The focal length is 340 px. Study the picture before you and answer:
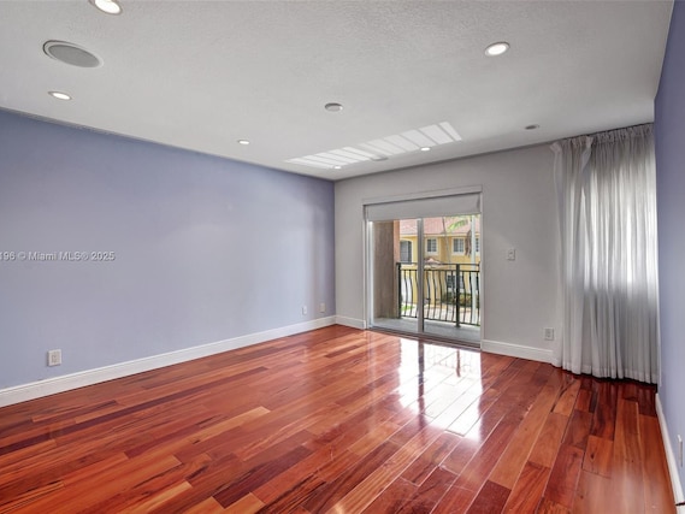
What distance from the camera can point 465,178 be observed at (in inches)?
174

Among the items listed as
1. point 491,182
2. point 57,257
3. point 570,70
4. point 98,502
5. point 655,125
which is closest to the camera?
point 98,502

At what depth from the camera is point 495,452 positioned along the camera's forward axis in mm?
2183

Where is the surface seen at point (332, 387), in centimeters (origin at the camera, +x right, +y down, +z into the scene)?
(-9, 125, 325)

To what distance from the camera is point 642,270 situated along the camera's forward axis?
3201mm

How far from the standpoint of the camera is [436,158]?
176 inches

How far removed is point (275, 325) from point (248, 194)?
1.95 metres

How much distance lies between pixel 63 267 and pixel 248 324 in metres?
2.17

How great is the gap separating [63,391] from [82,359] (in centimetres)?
31

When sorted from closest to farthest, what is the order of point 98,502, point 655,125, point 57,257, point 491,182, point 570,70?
1. point 98,502
2. point 570,70
3. point 655,125
4. point 57,257
5. point 491,182

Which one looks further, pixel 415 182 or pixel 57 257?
pixel 415 182

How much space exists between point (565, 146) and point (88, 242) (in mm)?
5029

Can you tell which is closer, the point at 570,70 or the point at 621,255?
the point at 570,70

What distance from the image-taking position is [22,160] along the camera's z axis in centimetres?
300

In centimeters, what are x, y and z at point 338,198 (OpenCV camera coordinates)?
(-6, -103, 593)

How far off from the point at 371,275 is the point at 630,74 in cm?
398

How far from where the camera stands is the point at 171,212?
13.0 feet

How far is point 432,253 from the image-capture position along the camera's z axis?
5011 millimetres

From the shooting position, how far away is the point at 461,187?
4454 mm

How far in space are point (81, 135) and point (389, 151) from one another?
3228 mm

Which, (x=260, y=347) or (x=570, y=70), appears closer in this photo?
(x=570, y=70)

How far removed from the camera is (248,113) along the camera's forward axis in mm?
2962

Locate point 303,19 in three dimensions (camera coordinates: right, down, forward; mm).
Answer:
(-198, -1223, 1747)
